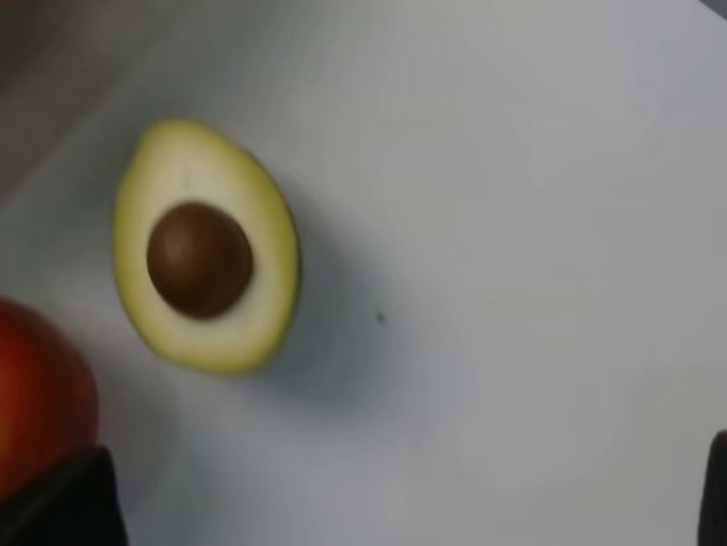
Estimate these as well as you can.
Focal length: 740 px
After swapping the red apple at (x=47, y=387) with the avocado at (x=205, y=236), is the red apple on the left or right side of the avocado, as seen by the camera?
right
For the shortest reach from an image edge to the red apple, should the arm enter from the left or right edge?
left
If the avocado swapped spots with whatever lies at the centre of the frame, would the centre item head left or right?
left
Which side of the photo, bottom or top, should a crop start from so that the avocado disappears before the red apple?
top
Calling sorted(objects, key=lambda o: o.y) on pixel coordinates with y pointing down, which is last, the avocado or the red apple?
the red apple
